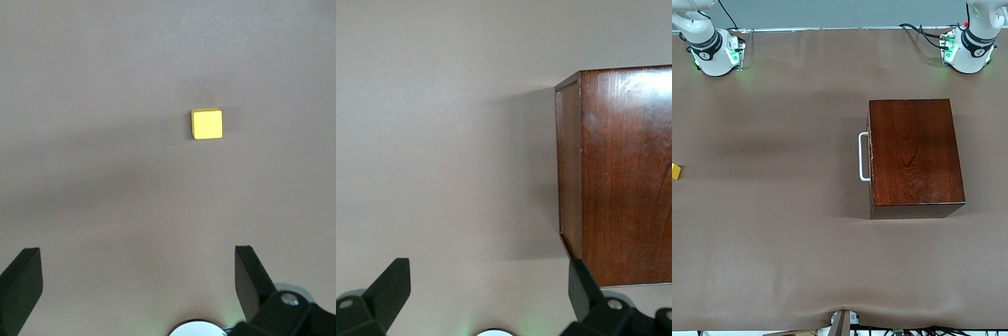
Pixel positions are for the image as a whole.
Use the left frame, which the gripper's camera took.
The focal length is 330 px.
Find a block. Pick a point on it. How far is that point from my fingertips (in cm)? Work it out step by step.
Where the fingertips would meet: at (138, 252), depth ≈ 16.4 cm
Block: at (207, 123), depth ≈ 58.9 cm
Ahead = object depth − fingertip depth = 58.9 − 16.4 = 42.5 cm
Right of the fingertips ≈ 9.4 cm
Down from the fingertips ≈ -7.7 cm
Total distance = √(ahead² + right² + down²) = √(42.5² + 9.4² + (-7.7)²) = 44.2 cm
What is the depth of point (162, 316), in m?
0.719
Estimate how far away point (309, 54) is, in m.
0.606
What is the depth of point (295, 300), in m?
0.102
